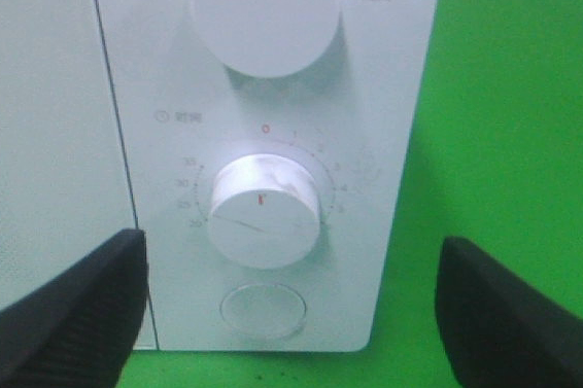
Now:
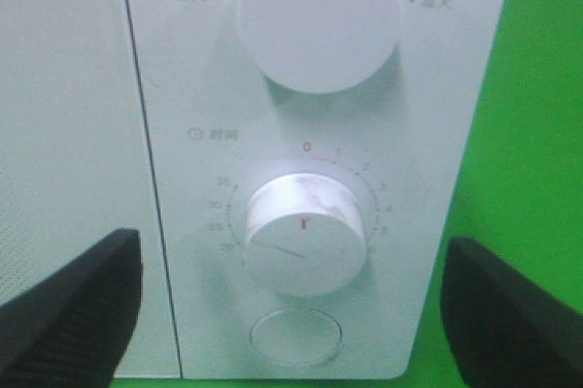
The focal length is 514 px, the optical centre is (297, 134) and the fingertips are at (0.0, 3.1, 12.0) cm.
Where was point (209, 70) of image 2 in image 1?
[172, 56]
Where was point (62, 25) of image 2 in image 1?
[36, 13]
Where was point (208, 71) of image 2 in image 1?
[171, 57]
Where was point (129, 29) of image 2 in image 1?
[97, 17]
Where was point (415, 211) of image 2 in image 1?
[368, 190]
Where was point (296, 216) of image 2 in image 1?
[253, 192]
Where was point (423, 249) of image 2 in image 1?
[377, 226]
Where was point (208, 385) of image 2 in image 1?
[183, 357]
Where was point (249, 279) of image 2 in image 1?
[217, 253]
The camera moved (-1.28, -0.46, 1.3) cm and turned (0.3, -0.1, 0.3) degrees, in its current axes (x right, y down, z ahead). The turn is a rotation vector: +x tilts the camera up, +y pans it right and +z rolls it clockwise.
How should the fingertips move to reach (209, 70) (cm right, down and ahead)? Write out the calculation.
In image 1: (172, 56)
Lens distortion: small
Corrected for the turn = (172, 56) rotated by (-0.3, 0.1, -0.3) degrees = (173, 59)
Disparity in x = 173 - 209 = -36 px
Pixels from centre = 173 - 297 = -124 px
Depth = (focal length · move right - pixels from centre · move ahead) / disparity = (514 · (-1.28) - (-124) · 1.3) / (-36) = (-657.92 - (-161.2)) / (-36) = -496.72 / (-36) = 13.8 cm
Right of the camera = (x - centre x) · depth / focal length = (209 - 297) · 13.8 / 514 = -2.4 cm
Down from the camera = (y - centre y) · depth / focal length = (70 - 134) · 13.8 / 514 = -1.7 cm
From the fingertips = (right, down, depth) - fingertips = (-2.4, -1.7, 13.8) - (0.0, 3.1, 12.0) = (-2.4, -4.8, 1.8) cm
Between the fingers? no
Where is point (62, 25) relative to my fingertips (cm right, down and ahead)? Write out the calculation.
In image 1: (36, 13)
Lens distortion: small
Corrected for the turn = (36, 13) rotated by (-0.3, 0.1, -0.3) degrees = (37, 17)
Disparity in x = 37 - 62 = -25 px
Pixels from centre = 37 - 297 = -260 px
Depth = (focal length · move right - pixels from centre · move ahead) / disparity = (514 · (-1.28) - (-260) · 1.3) / (-25) = (-657.92 - (-338)) / (-25) = -319.92 / (-25) = 12.8 cm
Right of the camera = (x - centre x) · depth / focal length = (62 - 297) · 12.8 / 514 = -5.9 cm
Down from the camera = (y - centre y) · depth / focal length = (25 - 134) · 12.8 / 514 = -2.7 cm
From the fingertips = (right, down, depth) - fingertips = (-5.9, -2.7, 12.8) - (0.0, 3.1, 12.0) = (-5.9, -5.8, 0.8) cm
Between the fingers? no
